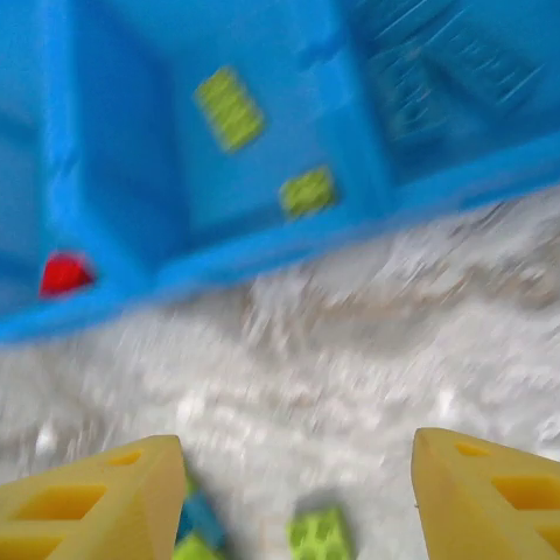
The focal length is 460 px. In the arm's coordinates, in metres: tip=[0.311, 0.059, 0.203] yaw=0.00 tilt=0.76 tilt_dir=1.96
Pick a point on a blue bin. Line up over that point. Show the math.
Blue bin: pixel (65, 139)
Where the gripper would land: (410, 414)
Gap right in the image ≈ -0.161 m
Gap up in the image ≈ 0.153 m
Image right, in the arm's axes = (cos(yaw), sin(yaw)) = (cos(0.00), sin(0.00)) = (1.000, 0.000)
Image up, in the arm's axes = (-sin(yaw), cos(yaw)) = (0.000, 1.000)
Move = gap right · image right + gap up · image up = -0.161 · (1.000, 0.000) + 0.153 · (0.000, 1.000) = (-0.161, 0.153) m
Target = tip + move = (0.311, 0.059) + (-0.161, 0.153) = (0.150, 0.212) m
Length of the move = √((-0.161)² + 0.153²) = 0.222 m
Lined up before moving (within 0.02 m)? 0.222 ≥ 0.02, so no
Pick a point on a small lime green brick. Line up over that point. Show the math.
Small lime green brick: pixel (317, 533)
Where the gripper would land: (410, 414)
Gap right in the image ≈ -0.054 m
Gap up in the image ≈ -0.064 m
Image right, in the arm's axes = (cos(yaw), sin(yaw)) = (cos(0.00), sin(0.00)) = (1.000, 0.000)
Image up, in the arm's axes = (-sin(yaw), cos(yaw)) = (0.000, 1.000)
Move = gap right · image right + gap up · image up = -0.054 · (1.000, 0.000) + (-0.064) · (0.000, 1.000) = (-0.054, -0.064) m
Target = tip + move = (0.311, 0.059) + (-0.054, -0.064) = (0.257, -0.005) m
Length of the move = √((-0.054)² + (-0.064)²) = 0.084 m
Lined up before moving (within 0.02 m)? 0.084 ≥ 0.02, so no
